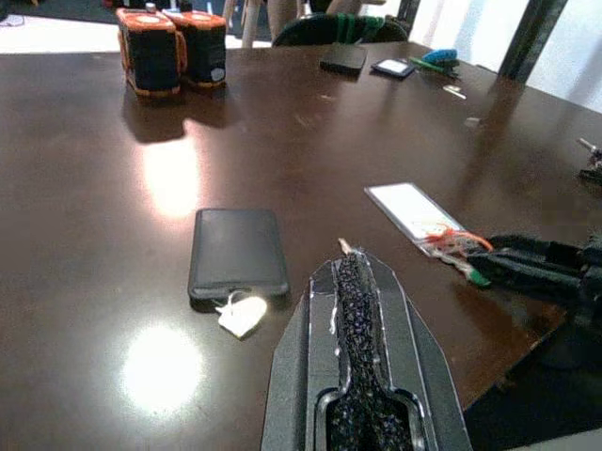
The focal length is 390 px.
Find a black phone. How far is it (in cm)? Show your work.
Location: (237, 252)
Edge pixels: (191, 258), (282, 248)
Size in pixels = sqrt((282 - 191)^2 + (258 - 248)^2) = 92 px
Real size ≈ 6.8 cm
Depth = focal length * real size / size in pixels = 390 * 6.8 / 92 = 28.8 cm
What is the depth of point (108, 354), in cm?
21.8
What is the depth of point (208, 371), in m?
0.220
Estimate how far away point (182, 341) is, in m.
0.232
